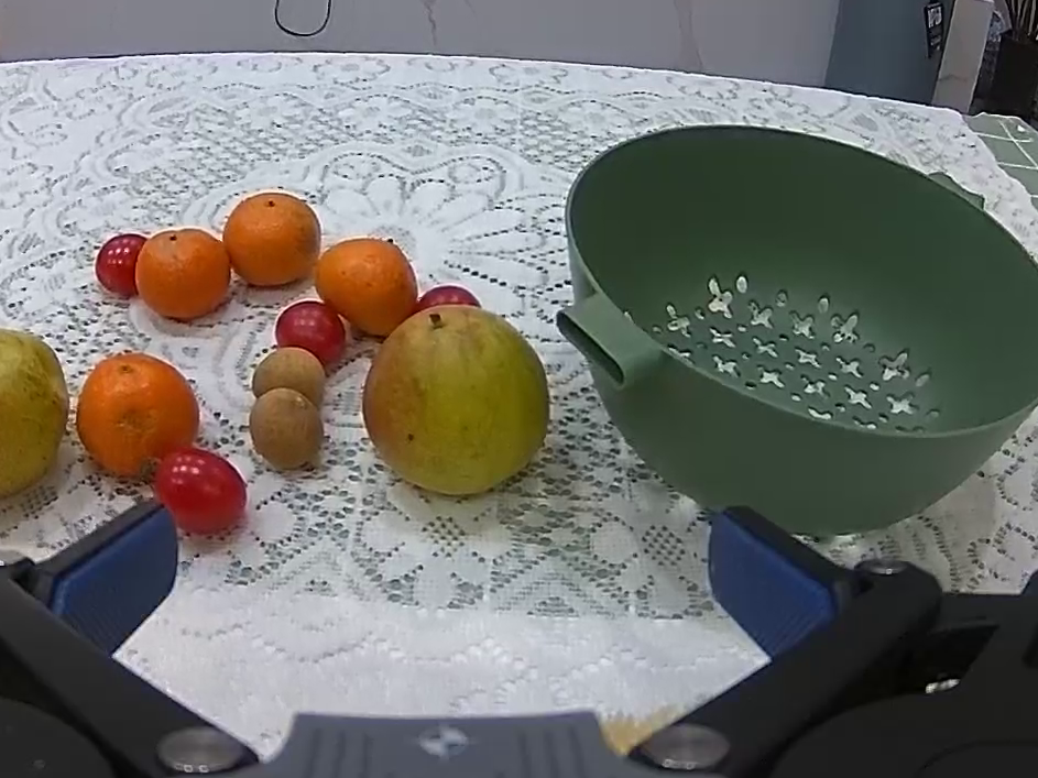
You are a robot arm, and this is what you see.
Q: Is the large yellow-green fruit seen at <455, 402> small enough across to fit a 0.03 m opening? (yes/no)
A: No
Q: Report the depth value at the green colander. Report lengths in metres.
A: Approx. 0.365 m
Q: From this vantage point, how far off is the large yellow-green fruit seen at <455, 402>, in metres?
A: Approx. 0.256 m
